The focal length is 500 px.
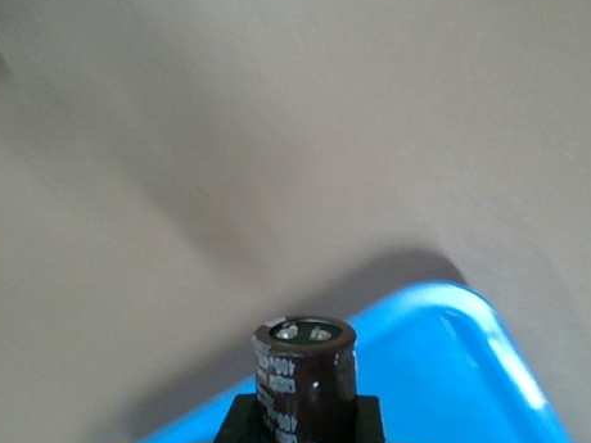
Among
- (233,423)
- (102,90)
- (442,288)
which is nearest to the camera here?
(233,423)

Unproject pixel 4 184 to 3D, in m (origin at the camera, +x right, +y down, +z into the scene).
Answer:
(-0.151, -0.019, 0.272)

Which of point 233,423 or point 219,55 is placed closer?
point 233,423

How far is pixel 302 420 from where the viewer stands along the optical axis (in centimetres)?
13.9

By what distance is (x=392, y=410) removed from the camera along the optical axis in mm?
285

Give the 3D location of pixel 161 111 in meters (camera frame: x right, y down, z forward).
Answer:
(-0.067, -0.055, 0.261)

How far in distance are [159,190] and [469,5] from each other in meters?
0.181

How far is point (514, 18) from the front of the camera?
242mm

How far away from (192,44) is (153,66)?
0.022 meters

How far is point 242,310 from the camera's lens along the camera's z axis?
28.1 centimetres

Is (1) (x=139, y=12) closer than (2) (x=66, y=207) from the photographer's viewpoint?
Yes

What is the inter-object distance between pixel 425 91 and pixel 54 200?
7.92 inches

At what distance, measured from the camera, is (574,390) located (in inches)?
11.07

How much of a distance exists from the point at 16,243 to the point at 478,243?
251 mm

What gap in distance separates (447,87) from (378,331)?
128 mm

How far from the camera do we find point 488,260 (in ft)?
0.877

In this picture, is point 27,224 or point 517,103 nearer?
point 517,103

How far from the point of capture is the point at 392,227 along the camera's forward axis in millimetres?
266

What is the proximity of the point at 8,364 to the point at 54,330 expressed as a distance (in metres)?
0.036

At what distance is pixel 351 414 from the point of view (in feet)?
0.472

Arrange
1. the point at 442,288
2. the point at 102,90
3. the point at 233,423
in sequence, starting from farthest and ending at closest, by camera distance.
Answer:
the point at 102,90, the point at 442,288, the point at 233,423

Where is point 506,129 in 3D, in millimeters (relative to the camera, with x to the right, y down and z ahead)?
(110, -48, 253)

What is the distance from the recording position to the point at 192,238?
10.76 inches
